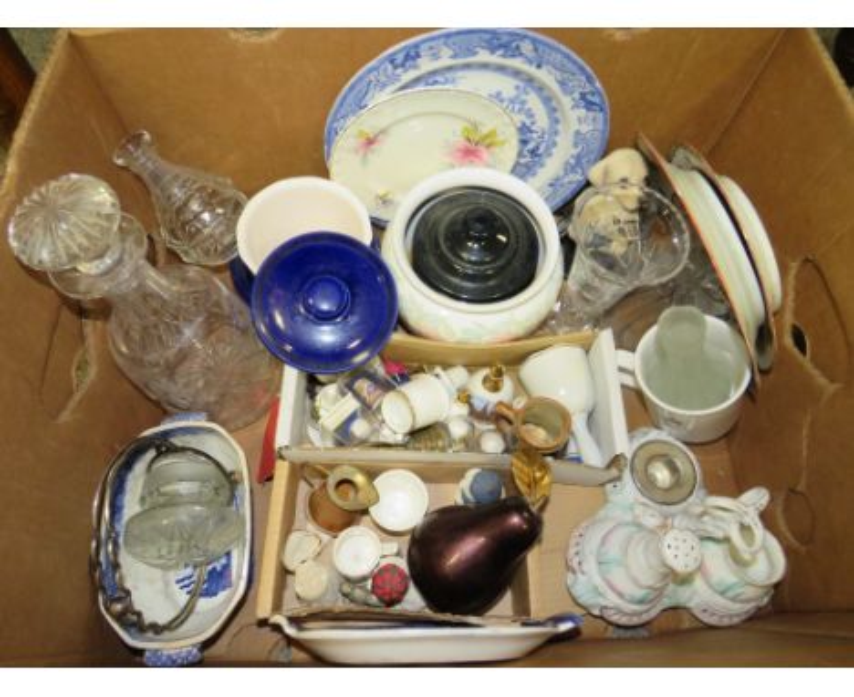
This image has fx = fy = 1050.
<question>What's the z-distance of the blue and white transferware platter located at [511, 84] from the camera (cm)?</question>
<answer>about 102.4 cm</answer>
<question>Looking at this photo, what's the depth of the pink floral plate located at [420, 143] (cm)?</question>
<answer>about 104.4 cm</answer>
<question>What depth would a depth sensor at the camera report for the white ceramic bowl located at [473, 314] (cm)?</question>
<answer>about 94.5 cm</answer>
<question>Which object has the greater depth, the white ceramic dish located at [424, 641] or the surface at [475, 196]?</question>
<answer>the surface at [475, 196]</answer>
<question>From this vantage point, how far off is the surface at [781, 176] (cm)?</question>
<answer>about 100.4 cm</answer>
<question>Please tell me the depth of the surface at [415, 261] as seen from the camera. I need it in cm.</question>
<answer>about 96.6 cm</answer>
